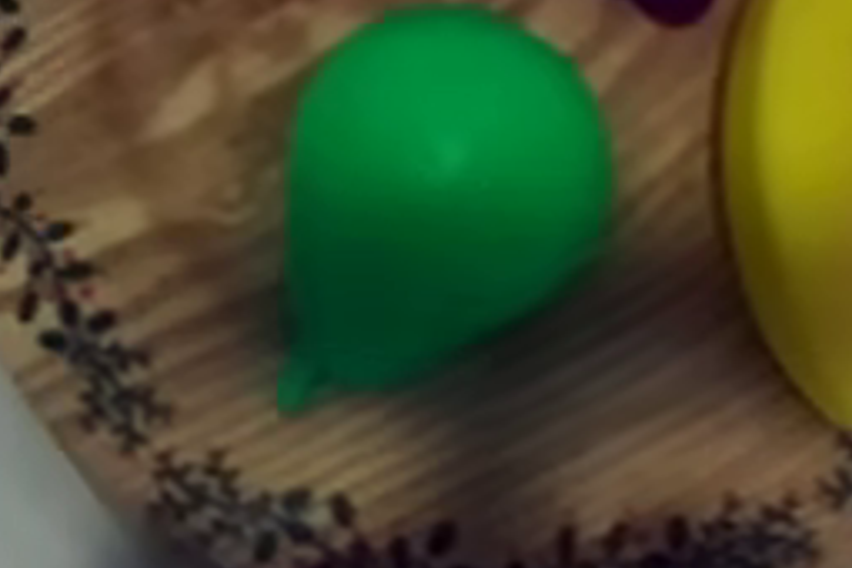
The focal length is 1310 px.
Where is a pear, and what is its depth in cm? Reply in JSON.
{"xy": [439, 182], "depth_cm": 23.4}
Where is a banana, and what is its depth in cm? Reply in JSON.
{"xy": [850, 115], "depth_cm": 24.4}
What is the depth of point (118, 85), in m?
0.296
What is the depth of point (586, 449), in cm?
27.5
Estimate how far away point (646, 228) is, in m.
0.281
